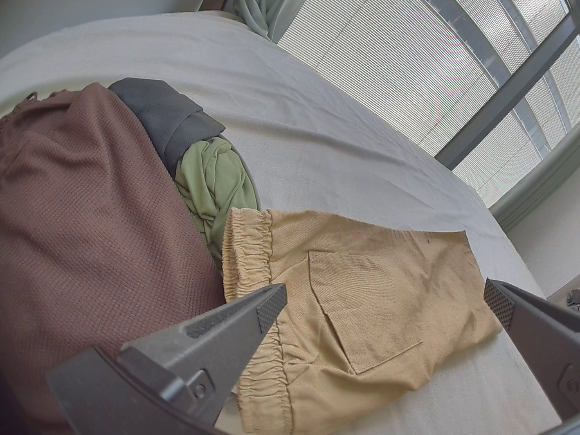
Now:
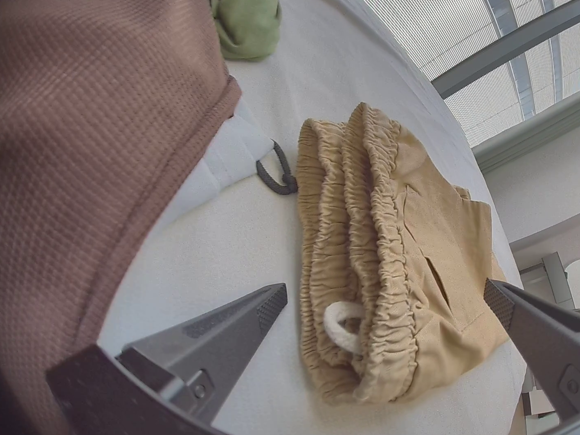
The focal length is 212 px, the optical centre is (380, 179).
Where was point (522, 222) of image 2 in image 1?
[563, 266]
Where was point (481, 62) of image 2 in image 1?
[485, 116]
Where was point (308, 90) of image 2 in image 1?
hidden
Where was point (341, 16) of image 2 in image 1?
[334, 137]
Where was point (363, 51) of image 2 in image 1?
[357, 170]
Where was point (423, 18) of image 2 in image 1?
[421, 90]
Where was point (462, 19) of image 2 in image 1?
[457, 81]
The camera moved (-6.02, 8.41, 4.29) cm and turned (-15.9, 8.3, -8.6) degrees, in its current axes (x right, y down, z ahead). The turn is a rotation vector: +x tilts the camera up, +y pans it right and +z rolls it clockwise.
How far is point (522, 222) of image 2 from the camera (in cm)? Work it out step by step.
In image 1: (563, 266)
Lens distortion: too large to triangulate
Depth by eye ≈ 175.1 cm
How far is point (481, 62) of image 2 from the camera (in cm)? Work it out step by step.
In image 1: (485, 116)
Lens distortion: too large to triangulate
Depth by eye ≈ 124.3 cm
